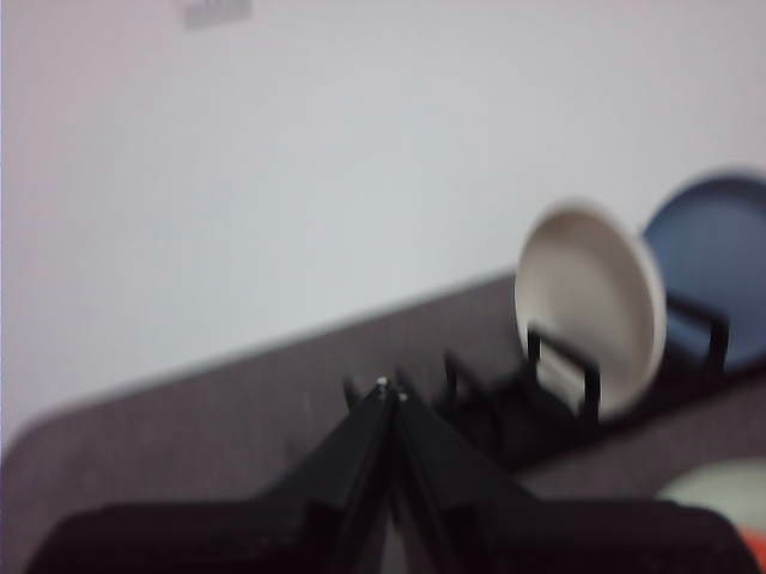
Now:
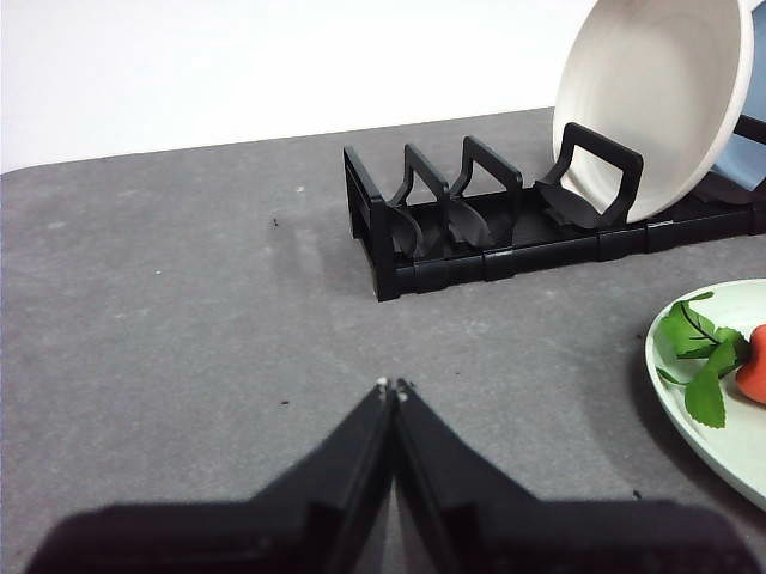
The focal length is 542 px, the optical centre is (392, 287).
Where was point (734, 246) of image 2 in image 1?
[696, 418]
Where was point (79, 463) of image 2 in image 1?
out of view
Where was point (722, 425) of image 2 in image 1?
out of view
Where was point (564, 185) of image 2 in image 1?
[540, 376]
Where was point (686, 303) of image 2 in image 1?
hidden
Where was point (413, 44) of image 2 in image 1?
[384, 247]
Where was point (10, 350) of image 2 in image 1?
out of view
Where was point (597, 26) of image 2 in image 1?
[535, 248]
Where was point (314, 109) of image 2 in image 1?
[307, 317]
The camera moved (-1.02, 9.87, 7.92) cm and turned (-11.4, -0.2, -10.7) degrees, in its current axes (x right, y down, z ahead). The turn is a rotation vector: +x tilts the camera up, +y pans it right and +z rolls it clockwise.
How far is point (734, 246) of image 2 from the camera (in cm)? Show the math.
Same point in image 1: (696, 418)
Lens distortion: small
With the camera's turn undone = (696, 418) rotated by (11.4, 0.2, 10.7) degrees = (668, 360)
Shift in y = 360 − 246 = 114 px
Pixels from centre = 360 − 287 = 73 px
Depth = (focal length × move down − pixels from centre × move ahead) / shift = (542 × 9.87 − 73 × 7.92) / 114 = (5349.54 − 578.16) / 114 = 4771.38 / 114 = 41.9 cm
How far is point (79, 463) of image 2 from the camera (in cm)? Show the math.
Same point in image 1: out of view, so can't triangulate
Depth ≈ 27.4 cm
